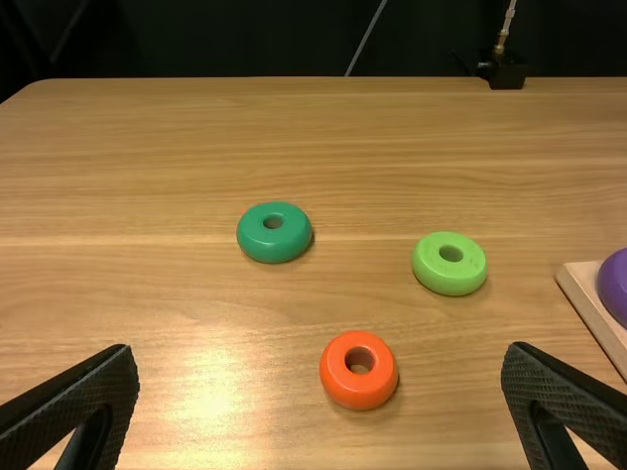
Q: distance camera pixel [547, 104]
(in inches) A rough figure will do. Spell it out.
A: twenty inches
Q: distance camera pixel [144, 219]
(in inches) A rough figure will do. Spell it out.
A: thirteen inches
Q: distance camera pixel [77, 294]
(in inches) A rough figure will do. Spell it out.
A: eleven inches
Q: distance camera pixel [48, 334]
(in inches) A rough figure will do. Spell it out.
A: ten inches
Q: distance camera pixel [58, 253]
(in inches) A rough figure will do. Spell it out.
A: twelve inches
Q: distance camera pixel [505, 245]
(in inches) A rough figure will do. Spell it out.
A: twelve inches
